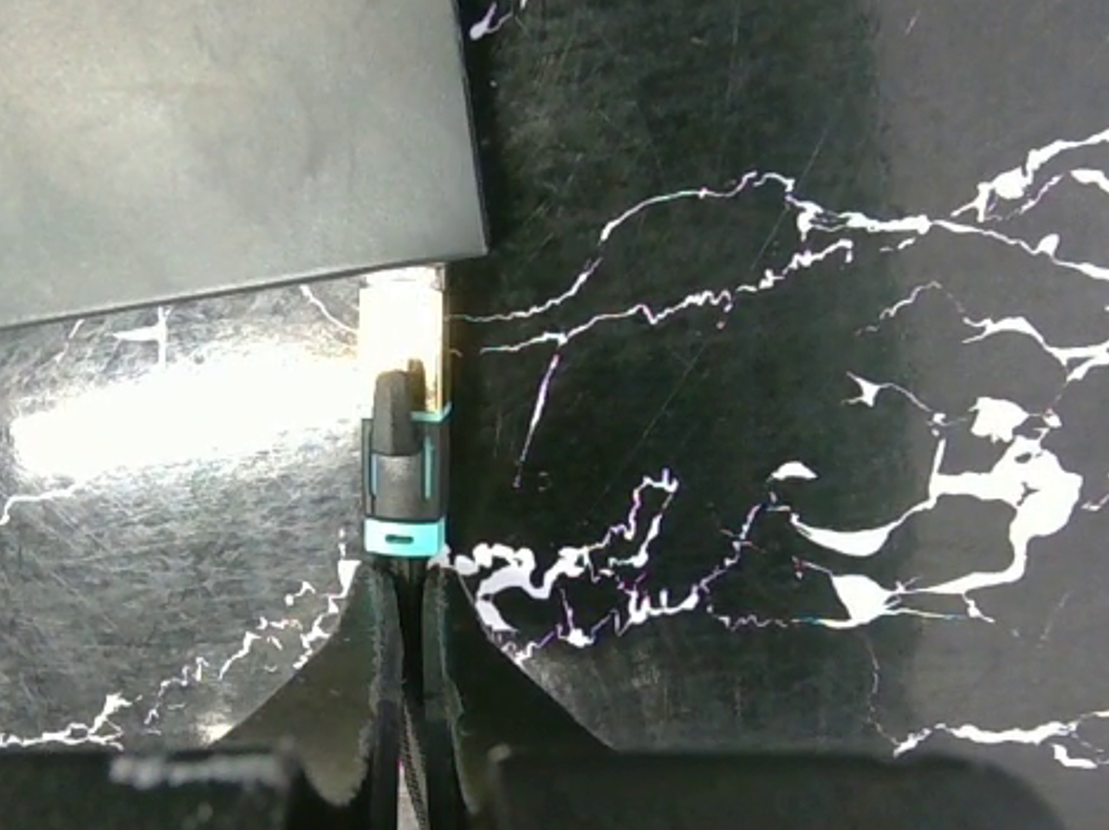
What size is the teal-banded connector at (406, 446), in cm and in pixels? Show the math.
Actual size ~ 4.1 cm
Endpoints: (403, 271), (409, 559)
Apparent size = sqrt((409 - 403)**2 + (559 - 271)**2) = 288 px
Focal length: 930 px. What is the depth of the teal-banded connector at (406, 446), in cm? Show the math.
Distance = focal length * actual size / apparent size = 930 * 4.1 / 288 = 13.2 cm
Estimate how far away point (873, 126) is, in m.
0.130
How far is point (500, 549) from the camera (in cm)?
15.2
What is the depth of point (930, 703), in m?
0.152
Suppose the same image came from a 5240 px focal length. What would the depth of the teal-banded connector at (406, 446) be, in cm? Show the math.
Distance = focal length * actual size / apparent size = 5240 * 4.1 / 288 = 74.6 cm
